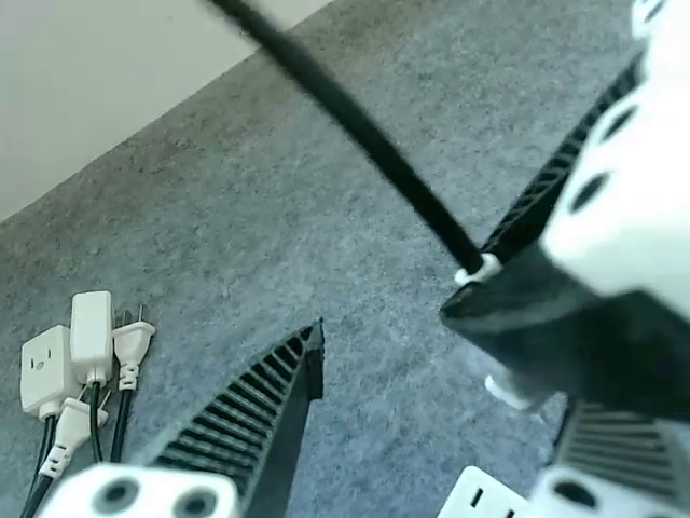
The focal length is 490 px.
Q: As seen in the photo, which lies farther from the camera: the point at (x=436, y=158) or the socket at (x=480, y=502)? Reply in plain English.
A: The farther one is the point at (x=436, y=158).
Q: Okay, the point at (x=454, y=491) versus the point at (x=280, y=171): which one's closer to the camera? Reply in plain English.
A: The point at (x=454, y=491) is closest.
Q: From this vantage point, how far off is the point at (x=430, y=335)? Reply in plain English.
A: Looks like 0.244 meters.
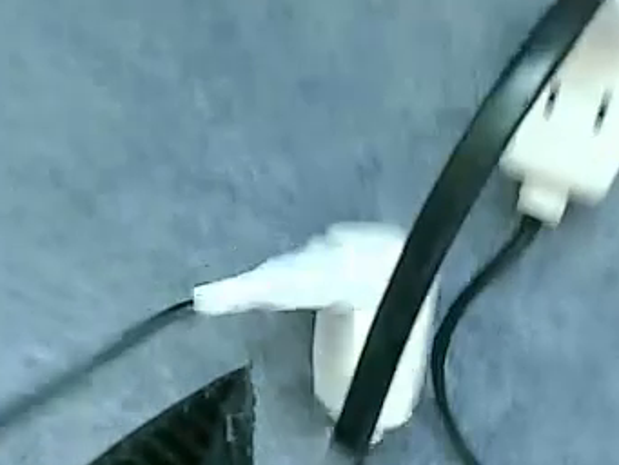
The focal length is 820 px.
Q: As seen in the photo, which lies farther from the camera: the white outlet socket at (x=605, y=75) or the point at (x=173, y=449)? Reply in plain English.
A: The farther one is the white outlet socket at (x=605, y=75).
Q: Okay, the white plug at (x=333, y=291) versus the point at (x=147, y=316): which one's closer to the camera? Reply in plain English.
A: The white plug at (x=333, y=291) is closest.
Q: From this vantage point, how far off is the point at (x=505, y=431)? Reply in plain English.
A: Looks like 0.228 meters.
